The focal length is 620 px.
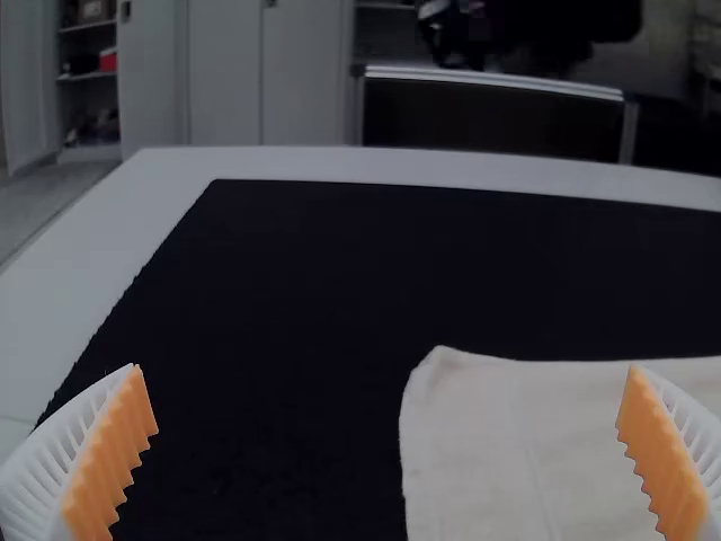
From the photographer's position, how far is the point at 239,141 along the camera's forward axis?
3564 millimetres

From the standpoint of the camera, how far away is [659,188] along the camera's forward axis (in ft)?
3.271

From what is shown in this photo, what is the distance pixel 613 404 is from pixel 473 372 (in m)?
0.114

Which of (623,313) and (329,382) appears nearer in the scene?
(329,382)

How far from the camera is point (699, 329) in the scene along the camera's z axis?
0.545 metres

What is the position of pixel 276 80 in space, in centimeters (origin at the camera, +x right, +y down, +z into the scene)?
(-67.6, -116.1, 337.7)

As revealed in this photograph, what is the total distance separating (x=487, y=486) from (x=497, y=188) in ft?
2.025

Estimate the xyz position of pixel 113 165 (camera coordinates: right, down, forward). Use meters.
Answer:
(-1.766, -0.733, 3.487)

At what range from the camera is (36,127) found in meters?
3.313

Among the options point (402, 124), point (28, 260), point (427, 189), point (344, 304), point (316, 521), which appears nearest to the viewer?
point (316, 521)

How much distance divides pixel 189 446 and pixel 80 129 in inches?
165.70

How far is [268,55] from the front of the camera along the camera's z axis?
3.306 metres

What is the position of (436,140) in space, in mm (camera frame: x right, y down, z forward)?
(117, -382, 1649)

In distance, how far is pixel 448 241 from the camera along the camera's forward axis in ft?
2.286

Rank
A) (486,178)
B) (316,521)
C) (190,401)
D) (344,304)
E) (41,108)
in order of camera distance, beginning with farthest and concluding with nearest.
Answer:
1. (41,108)
2. (486,178)
3. (344,304)
4. (190,401)
5. (316,521)

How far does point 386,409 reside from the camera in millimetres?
430

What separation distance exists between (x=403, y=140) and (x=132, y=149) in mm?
2191

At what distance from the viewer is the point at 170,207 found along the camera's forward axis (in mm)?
782

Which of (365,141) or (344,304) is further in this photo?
(365,141)

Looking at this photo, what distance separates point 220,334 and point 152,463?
0.532ft

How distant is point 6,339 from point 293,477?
332 mm

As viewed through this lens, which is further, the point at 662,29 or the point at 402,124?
the point at 662,29

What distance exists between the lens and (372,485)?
36.3 cm
